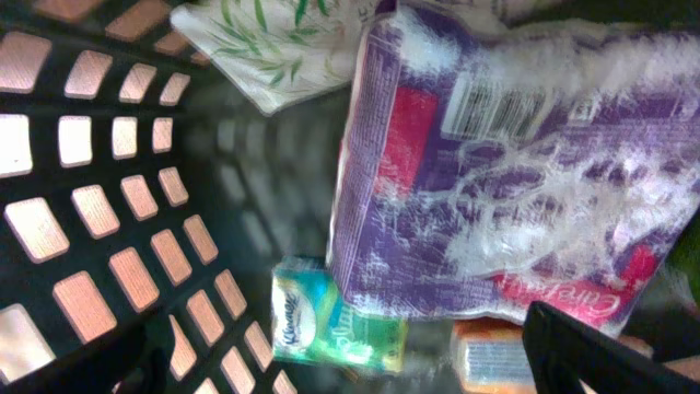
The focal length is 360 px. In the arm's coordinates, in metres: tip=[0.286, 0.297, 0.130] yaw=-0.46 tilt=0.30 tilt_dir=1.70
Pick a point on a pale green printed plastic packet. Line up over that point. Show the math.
Pale green printed plastic packet: pixel (322, 333)
Going straight down, the gripper lands at: (367, 263)
Gap right in the picture: about -0.027 m
Gap up in the picture: about -0.055 m
Picture right, in the arm's axes = (cos(yaw), sin(yaw)) = (cos(-0.46), sin(-0.46)) = (0.896, -0.444)
Picture up, in the arm's axes = (-sin(yaw), cos(yaw)) = (0.444, 0.896)
Move = gap right * picture right + gap up * picture up = -0.027 * (0.896, -0.444) + (-0.055) * (0.444, 0.896) = (-0.049, -0.037) m
Target = tip + move = (0.286, 0.297) + (-0.049, -0.037) = (0.237, 0.260) m
Length of the move = sqrt((-0.049)^2 + (-0.037)^2) = 0.061 m
Lined up before the move (within 0.02 m)? 0.061 >= 0.02, so no
